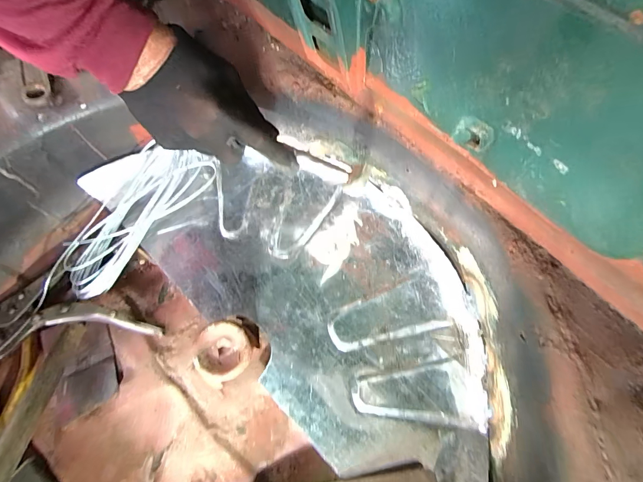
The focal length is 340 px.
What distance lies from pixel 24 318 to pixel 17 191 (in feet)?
0.470

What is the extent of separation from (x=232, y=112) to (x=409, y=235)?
0.807ft

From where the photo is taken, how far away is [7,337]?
1.211 feet

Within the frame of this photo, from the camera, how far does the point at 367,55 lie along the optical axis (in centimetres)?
26.8

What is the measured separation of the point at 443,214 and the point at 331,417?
0.245m

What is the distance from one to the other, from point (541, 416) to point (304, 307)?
0.236 metres

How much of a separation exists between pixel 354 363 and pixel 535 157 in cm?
25.8

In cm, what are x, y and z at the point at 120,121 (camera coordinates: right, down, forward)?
(-23.7, -14.0, 39.7)

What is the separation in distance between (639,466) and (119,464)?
44.9 centimetres

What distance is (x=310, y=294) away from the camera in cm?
39.0

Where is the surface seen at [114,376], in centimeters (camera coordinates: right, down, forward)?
(-22.5, 14.8, 36.3)

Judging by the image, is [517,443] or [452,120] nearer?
[452,120]

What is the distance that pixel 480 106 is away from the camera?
225 millimetres

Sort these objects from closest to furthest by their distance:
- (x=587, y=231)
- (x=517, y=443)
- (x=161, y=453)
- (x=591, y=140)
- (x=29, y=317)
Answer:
(x=591, y=140)
(x=587, y=231)
(x=517, y=443)
(x=161, y=453)
(x=29, y=317)

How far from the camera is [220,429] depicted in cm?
33.8

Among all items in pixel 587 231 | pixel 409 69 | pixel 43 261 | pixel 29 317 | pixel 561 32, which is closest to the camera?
pixel 561 32

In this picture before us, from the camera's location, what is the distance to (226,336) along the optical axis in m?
0.330

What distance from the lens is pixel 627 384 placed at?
25.0 cm

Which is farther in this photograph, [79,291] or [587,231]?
[79,291]

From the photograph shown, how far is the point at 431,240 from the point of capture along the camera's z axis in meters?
0.406

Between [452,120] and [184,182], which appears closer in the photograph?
[452,120]

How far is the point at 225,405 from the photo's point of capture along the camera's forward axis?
0.345 meters

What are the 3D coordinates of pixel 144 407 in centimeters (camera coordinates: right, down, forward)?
(-18.5, 17.4, 34.7)
